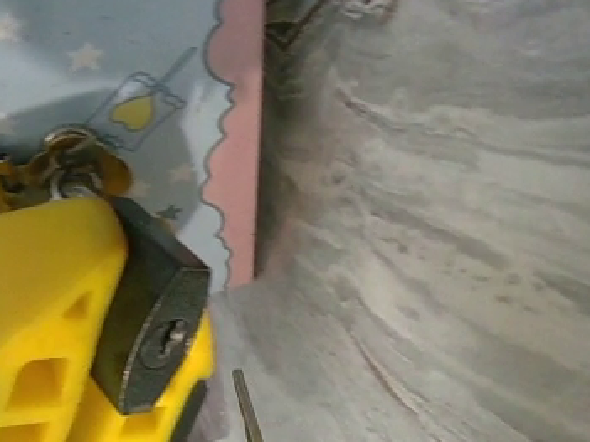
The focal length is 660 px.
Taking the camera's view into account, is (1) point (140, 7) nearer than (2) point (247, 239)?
Yes

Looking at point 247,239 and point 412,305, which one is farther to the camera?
point 247,239

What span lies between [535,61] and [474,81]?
1.2cm

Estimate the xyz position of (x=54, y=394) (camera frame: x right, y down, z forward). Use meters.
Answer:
(-0.043, 0.031, 0.116)

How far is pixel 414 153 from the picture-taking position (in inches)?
4.33

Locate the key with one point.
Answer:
(252, 432)

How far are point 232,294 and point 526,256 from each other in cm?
17.6

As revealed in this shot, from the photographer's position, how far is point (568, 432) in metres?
0.086

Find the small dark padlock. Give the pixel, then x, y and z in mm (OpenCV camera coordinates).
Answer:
[152, 323], at (-25, 18, 115)

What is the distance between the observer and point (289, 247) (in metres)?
0.179

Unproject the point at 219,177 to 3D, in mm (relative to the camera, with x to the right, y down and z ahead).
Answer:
(-19, -11, 163)

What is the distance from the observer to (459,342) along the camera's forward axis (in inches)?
4.22

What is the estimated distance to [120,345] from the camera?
11.7cm

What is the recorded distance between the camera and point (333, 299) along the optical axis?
15.6 cm

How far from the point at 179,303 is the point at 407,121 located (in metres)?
0.051

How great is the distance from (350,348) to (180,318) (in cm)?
4.8

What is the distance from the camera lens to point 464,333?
0.345 feet

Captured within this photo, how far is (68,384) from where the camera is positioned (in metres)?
0.116

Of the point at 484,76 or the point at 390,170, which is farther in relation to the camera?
the point at 390,170
